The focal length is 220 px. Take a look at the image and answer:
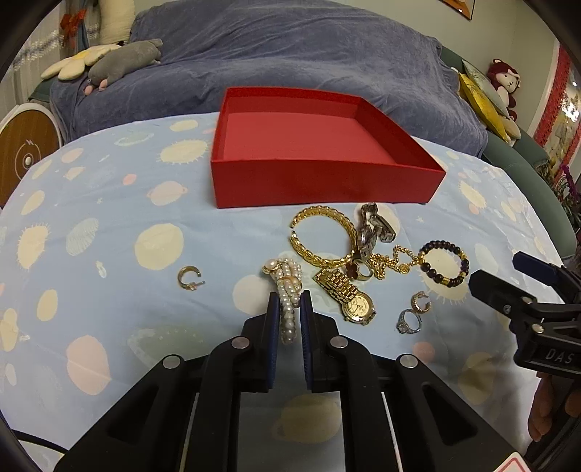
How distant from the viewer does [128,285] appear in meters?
0.133

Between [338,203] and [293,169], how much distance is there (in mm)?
63

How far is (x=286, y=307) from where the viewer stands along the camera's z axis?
126 mm

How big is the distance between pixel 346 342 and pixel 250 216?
13.9 cm

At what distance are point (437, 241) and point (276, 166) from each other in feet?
0.566

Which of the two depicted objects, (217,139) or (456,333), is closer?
(456,333)

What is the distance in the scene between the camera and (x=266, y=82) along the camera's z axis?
0.644 m

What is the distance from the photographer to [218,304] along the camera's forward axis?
0.454ft

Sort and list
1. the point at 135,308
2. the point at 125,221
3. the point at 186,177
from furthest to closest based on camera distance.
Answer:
the point at 186,177 → the point at 125,221 → the point at 135,308

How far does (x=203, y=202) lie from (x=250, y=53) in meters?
1.062

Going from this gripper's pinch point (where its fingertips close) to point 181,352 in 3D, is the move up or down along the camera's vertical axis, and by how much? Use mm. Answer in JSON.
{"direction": "down", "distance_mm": 32}

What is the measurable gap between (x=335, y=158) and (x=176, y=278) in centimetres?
22.7

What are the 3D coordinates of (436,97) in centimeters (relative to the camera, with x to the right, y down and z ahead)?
(76.9, -77.8, 82.1)

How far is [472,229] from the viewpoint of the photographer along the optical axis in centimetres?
22.8

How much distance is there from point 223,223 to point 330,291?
10.1 centimetres

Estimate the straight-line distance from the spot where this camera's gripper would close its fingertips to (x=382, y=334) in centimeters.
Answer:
6.9

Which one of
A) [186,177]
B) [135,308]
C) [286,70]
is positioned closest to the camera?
[135,308]

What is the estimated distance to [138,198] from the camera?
186mm

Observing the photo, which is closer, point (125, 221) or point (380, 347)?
point (380, 347)

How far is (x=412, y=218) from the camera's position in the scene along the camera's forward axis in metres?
0.219

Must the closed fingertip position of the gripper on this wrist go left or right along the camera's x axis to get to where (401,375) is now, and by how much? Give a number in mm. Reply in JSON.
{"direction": "right", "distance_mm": 35}

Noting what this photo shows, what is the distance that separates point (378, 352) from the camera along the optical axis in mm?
130

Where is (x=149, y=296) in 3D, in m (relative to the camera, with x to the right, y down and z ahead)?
(-0.100, 0.037, 0.132)

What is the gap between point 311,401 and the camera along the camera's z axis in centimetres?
10.7

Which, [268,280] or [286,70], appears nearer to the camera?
[268,280]

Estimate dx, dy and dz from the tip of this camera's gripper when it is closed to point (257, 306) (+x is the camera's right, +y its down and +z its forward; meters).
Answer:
(-0.022, 0.006, 0.011)

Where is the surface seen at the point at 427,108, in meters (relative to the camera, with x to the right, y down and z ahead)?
(0.604, -0.605, 0.729)
